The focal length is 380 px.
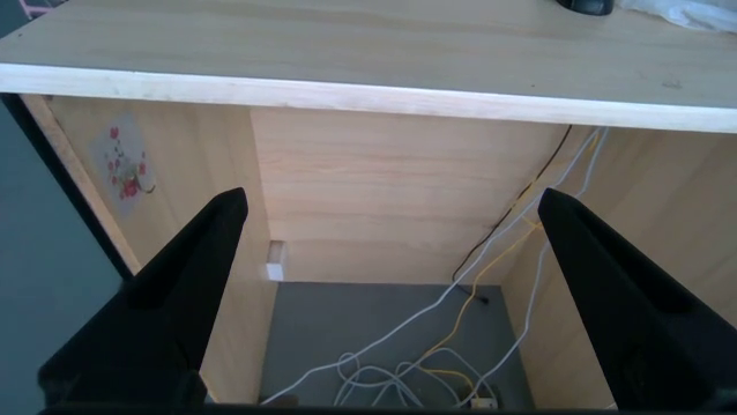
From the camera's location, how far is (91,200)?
0.344 m

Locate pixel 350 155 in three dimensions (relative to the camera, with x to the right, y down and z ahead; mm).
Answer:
(-44, -121, 904)

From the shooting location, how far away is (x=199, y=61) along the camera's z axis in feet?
0.829

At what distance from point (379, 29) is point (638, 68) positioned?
209 mm

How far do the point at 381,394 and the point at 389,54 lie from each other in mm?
1002

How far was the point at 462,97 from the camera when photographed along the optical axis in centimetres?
25.6

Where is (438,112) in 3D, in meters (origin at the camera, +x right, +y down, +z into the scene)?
(0.048, -0.065, 0.262)

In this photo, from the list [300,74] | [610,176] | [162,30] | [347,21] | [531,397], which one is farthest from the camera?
[531,397]

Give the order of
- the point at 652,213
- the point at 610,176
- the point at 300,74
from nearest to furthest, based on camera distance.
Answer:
the point at 300,74, the point at 652,213, the point at 610,176

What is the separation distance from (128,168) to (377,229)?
0.767m

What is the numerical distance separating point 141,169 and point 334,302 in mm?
895

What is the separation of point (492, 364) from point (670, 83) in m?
1.022

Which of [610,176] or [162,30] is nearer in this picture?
[162,30]

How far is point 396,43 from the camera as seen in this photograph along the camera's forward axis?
0.975ft

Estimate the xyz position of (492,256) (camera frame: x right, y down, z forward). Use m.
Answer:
(0.386, 0.154, 1.185)

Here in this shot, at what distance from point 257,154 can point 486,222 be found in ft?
2.140

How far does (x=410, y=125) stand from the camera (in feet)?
2.799

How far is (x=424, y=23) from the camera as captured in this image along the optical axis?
32.8 cm

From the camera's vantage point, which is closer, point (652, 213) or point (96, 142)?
point (96, 142)

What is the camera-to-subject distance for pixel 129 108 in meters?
0.372

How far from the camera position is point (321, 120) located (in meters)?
0.837

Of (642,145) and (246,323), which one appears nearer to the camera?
(642,145)

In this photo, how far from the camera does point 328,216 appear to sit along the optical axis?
1.047m
